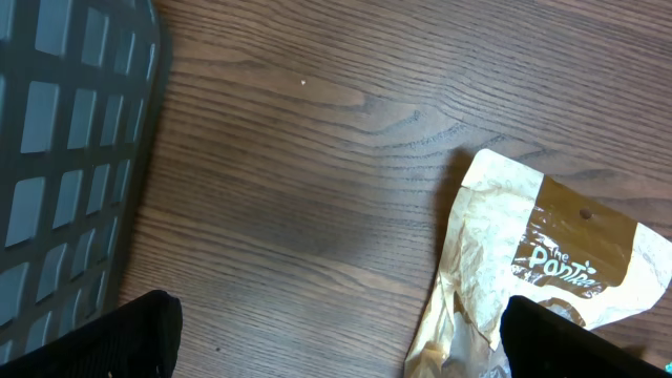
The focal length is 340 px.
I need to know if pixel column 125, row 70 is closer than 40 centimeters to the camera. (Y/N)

Y

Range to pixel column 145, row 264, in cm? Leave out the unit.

25.7

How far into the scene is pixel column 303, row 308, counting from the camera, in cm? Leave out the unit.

26.1

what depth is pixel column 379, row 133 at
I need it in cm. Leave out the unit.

24.1

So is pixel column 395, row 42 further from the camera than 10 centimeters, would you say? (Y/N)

Y

